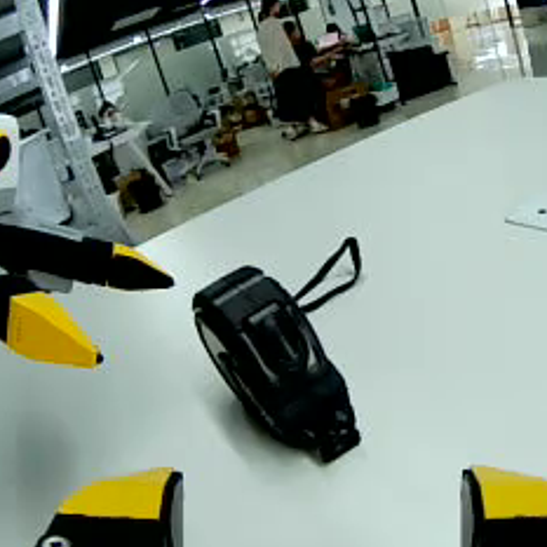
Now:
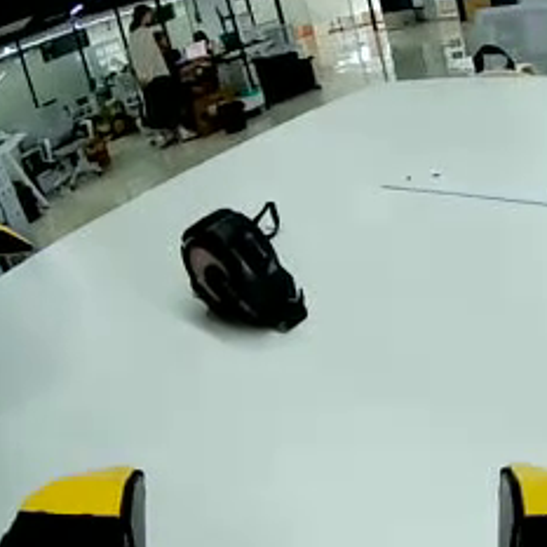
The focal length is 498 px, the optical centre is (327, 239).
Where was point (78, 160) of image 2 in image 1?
[206, 150]
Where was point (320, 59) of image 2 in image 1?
[456, 55]
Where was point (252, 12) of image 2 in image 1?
[386, 5]
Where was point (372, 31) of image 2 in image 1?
[508, 27]
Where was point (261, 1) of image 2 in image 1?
out of view
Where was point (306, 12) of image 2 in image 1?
[442, 6]
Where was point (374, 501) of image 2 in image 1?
out of view
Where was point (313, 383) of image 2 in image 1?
out of view
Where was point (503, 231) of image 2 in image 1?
out of view
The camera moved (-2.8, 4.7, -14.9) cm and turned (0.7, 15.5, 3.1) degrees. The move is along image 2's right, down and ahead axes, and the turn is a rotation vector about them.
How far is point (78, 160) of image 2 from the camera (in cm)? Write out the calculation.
In image 1: (206, 150)
Lens distortion: too large to triangulate
Depth by eye ≈ 427.5 cm
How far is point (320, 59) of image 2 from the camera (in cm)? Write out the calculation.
In image 1: (456, 55)
Lens distortion: too large to triangulate
Depth by eye ≈ 523.2 cm
